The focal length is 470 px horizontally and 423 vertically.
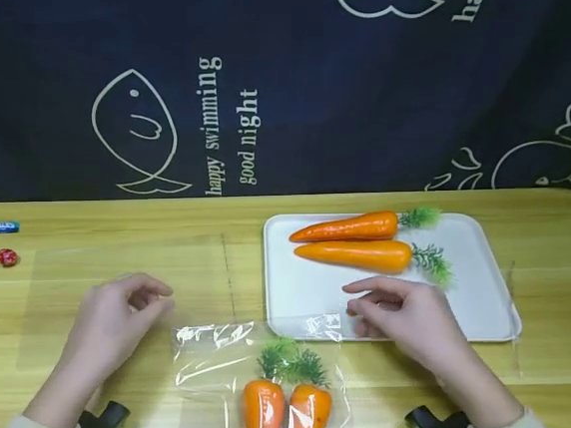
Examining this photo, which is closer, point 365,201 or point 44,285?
point 44,285

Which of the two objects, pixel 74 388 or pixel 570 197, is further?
pixel 570 197

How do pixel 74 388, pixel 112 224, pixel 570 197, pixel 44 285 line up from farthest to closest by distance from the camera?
pixel 570 197
pixel 112 224
pixel 44 285
pixel 74 388

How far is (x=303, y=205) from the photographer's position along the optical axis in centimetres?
73.1

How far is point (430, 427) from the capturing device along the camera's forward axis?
47.8 cm

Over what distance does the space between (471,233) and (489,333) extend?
0.158 m

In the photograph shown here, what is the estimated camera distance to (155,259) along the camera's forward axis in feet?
2.086

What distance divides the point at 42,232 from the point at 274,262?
347 mm

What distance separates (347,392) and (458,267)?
0.810 feet

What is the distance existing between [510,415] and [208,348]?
0.300m

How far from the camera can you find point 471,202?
2.414 ft

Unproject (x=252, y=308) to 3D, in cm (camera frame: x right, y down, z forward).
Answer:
(-4.2, 13.4, 58.9)

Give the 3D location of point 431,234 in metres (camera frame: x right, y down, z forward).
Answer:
(0.199, 0.033, 0.683)

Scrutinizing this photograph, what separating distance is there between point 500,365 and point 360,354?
15.5 centimetres

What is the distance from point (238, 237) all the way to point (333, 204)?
0.159 meters

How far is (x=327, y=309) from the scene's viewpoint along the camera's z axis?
1.872 ft

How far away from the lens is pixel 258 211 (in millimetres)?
714

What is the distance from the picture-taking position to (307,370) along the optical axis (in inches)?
20.25

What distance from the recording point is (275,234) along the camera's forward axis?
667 mm

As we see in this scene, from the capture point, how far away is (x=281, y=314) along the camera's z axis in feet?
1.882

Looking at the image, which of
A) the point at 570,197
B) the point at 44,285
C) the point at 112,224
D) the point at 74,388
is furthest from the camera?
the point at 570,197

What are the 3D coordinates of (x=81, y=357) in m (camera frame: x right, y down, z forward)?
(-0.185, 0.145, 0.396)
